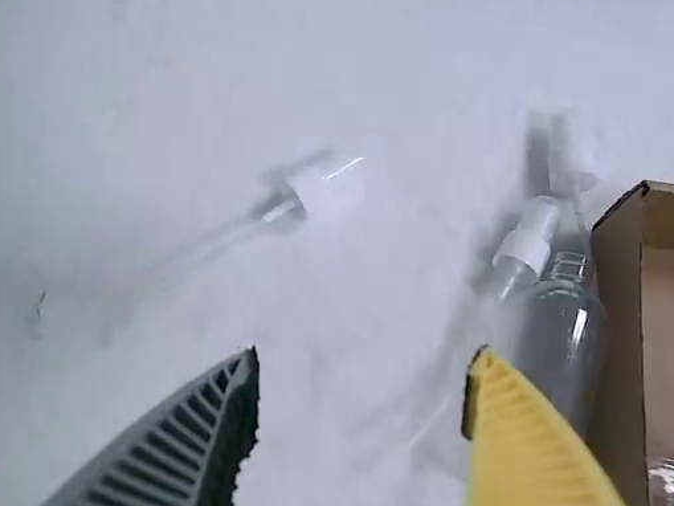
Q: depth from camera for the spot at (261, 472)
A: Maybe 268 mm.
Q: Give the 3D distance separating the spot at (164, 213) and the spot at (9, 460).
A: Roughly 134 mm in a straight line.
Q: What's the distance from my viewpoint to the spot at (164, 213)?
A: 301 mm from the camera.
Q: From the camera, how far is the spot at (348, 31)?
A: About 332 mm from the camera.
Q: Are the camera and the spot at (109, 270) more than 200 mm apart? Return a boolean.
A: True
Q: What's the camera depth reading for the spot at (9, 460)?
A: Depth: 266 mm.
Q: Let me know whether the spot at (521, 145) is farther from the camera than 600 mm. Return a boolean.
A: False
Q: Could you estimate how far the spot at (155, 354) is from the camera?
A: Approximately 280 mm.
